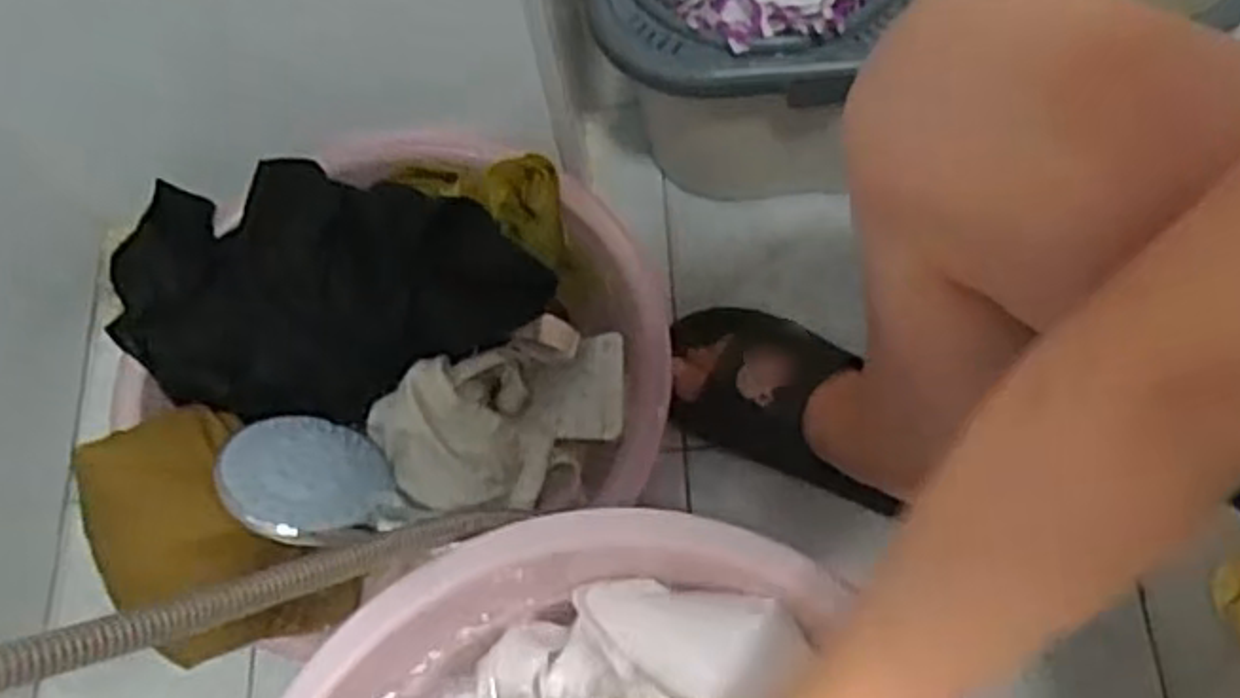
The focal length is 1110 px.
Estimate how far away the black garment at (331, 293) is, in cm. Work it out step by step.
Edge pixels: (141, 214), (547, 313)
Real span ≈ 26.1 cm
Span in pixels = √((547 - 141)² + (313 - 214)²) = 418 px
Distance from the camera = focal length × real span / span in pixels = 1110 × 26.1 / 418 = 69.3 cm
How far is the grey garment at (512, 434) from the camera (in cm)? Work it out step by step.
Edge pixels: (367, 422), (624, 422)
Real span ≈ 15.6 cm
Span in pixels = 624 - 367 = 257 px
Distance from the camera = focal length × real span / span in pixels = 1110 × 15.6 / 257 = 67.4 cm
